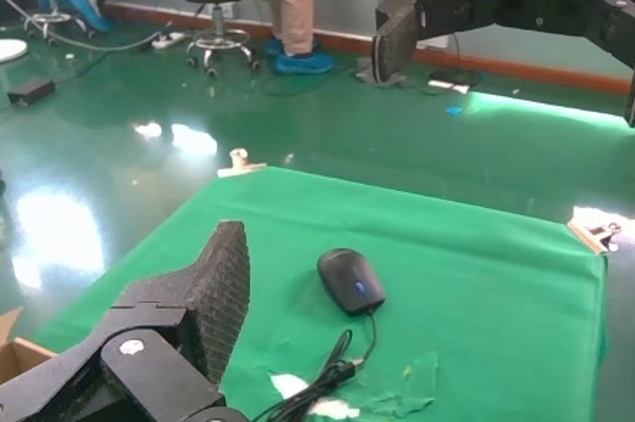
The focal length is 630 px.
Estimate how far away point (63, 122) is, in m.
2.658
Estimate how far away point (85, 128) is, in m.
2.616
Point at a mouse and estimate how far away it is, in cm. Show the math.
Pixel: (352, 279)
Edges: (329, 293), (372, 268)
Apparent size = √((372 - 329)² + (293 - 268)²) = 50 px
Physical size ≈ 5.6 cm
Distance = focal length · physical size / apparent size = 630 · 5.6 / 50 = 70.6 cm
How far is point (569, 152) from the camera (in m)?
2.578
